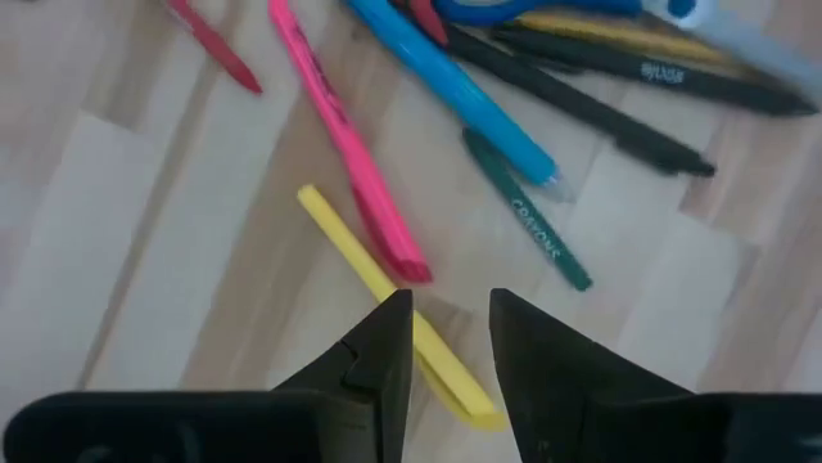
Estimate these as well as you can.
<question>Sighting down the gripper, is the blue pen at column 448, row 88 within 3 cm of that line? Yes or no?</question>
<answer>No</answer>
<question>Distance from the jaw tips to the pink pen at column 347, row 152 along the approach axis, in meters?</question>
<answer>0.084 m</answer>
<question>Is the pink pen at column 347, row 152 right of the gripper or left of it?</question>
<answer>Left</answer>
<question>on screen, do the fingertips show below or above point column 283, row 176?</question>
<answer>Below</answer>
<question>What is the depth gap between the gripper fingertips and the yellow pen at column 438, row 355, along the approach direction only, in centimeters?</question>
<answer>6.0 cm</answer>
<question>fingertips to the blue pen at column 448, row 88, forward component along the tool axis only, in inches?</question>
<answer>3.5 in</answer>
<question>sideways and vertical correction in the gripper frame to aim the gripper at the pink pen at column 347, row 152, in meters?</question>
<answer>0.038 m to the left, 0.026 m up</answer>
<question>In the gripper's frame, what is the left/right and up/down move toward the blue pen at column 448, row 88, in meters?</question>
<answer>0.005 m to the right, 0.052 m up</answer>
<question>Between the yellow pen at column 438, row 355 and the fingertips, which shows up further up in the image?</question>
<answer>The fingertips</answer>
